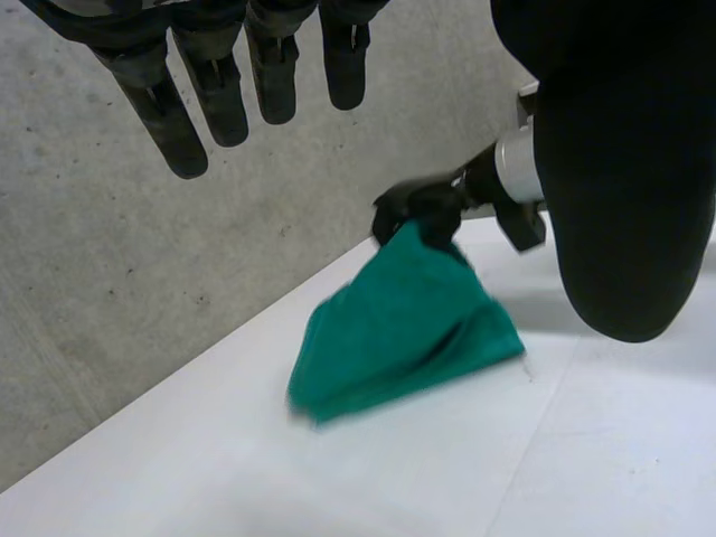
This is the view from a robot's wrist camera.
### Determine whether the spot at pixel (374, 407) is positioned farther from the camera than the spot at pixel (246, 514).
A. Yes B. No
A.

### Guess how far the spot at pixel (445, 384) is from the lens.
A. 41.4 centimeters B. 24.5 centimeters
A.

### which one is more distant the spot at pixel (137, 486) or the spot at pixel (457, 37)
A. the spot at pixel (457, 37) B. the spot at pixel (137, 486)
A.

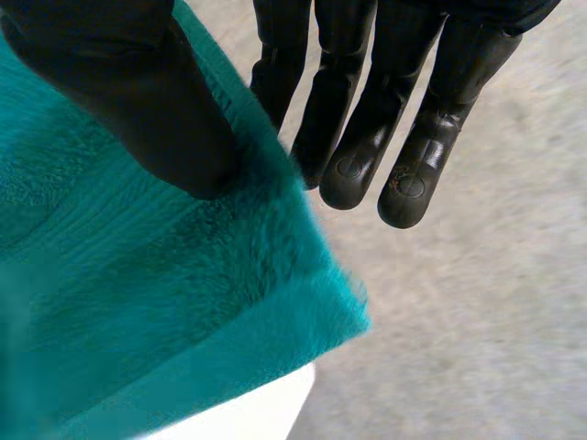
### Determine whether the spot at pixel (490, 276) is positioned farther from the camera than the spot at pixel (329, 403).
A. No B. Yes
A.

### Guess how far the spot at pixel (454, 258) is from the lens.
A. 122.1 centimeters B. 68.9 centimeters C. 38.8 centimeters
B.

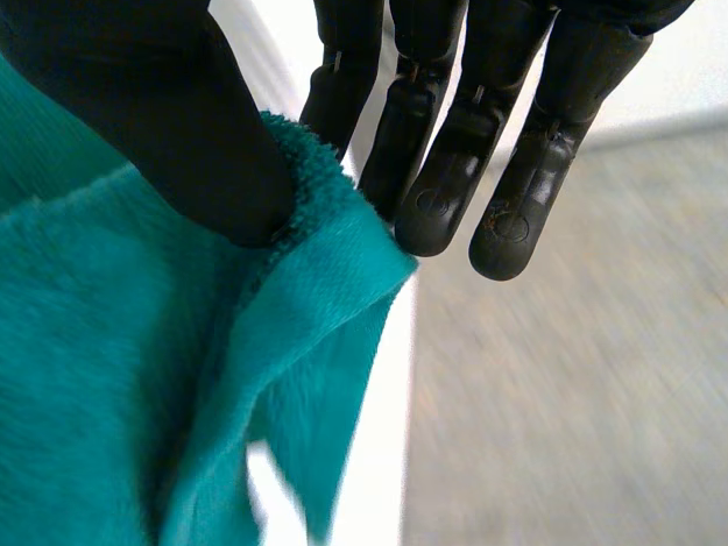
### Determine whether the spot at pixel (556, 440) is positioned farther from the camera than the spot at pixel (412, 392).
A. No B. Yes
A.

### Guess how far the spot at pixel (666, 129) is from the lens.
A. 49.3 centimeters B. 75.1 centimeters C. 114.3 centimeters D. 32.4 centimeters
B.

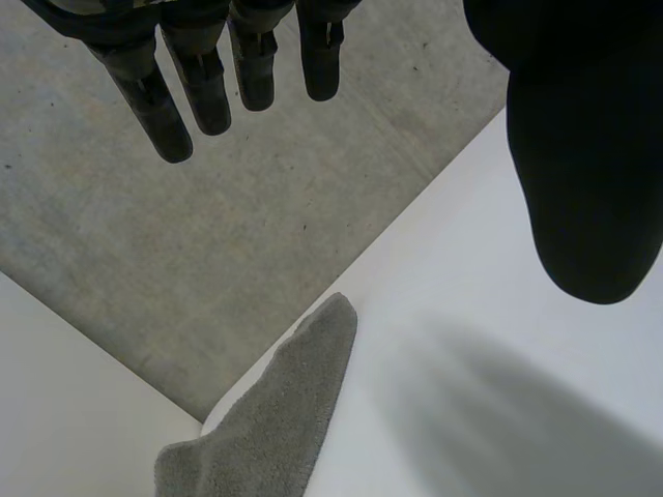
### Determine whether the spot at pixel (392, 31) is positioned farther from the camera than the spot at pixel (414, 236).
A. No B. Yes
B.

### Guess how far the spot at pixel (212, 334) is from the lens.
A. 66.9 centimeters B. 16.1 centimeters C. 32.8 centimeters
A.

